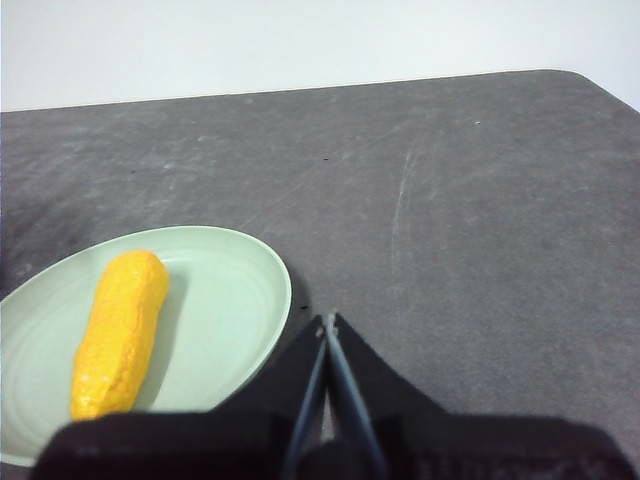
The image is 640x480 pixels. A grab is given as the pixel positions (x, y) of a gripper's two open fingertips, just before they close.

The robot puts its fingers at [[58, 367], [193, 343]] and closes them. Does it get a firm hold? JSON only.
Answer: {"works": true}

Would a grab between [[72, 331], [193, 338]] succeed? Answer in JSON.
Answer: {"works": true}

